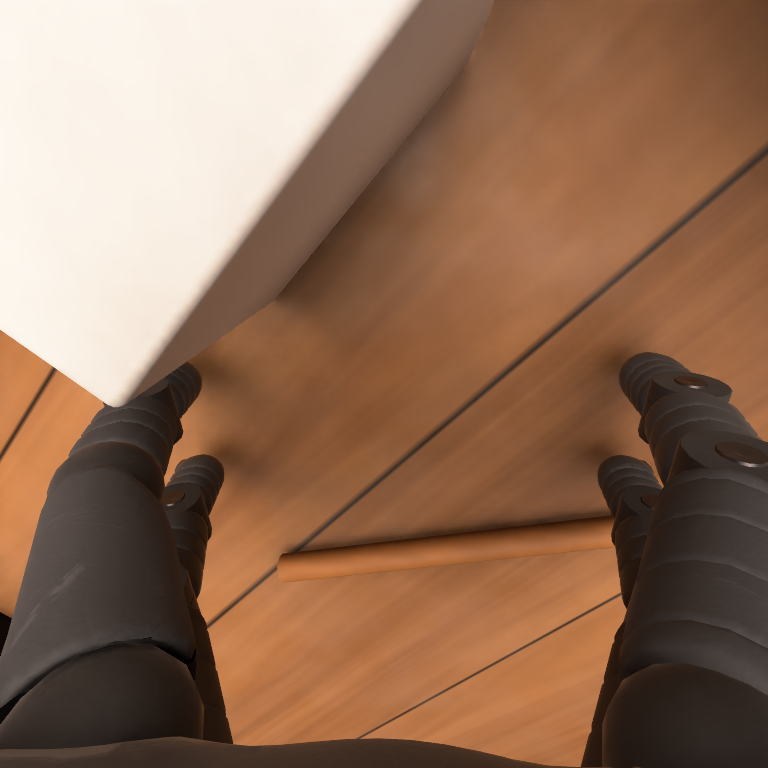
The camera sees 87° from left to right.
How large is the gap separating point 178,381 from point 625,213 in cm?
14.1

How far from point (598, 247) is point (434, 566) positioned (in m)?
0.134

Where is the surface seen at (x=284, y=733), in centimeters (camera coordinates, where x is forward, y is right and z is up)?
(24.2, -6.0, -21.1)

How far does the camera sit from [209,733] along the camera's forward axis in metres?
0.068

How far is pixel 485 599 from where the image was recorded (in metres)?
0.187

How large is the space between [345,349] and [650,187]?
10.4 centimetres

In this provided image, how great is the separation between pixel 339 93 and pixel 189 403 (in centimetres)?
10.2

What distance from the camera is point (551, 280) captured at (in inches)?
5.03

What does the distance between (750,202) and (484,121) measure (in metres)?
0.081

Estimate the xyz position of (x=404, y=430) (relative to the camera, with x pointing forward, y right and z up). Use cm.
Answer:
(15.3, 0.8, -1.8)

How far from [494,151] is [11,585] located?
0.947 feet

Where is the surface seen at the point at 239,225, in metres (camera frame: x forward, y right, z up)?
(0.050, -0.018, 0.020)

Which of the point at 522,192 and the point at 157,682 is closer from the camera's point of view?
the point at 157,682

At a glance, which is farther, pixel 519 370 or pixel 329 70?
pixel 519 370

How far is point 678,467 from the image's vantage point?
0.072m

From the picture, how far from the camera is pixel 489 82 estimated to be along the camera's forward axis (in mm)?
108

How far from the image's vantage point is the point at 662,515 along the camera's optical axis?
6.3 cm

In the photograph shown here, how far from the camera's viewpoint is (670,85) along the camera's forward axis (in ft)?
0.348

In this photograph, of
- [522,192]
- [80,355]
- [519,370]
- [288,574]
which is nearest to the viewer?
[80,355]

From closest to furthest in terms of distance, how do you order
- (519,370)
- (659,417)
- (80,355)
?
(80,355)
(659,417)
(519,370)

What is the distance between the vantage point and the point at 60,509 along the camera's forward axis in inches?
2.43

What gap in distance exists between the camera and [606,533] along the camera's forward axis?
0.155 metres

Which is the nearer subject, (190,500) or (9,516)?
(190,500)
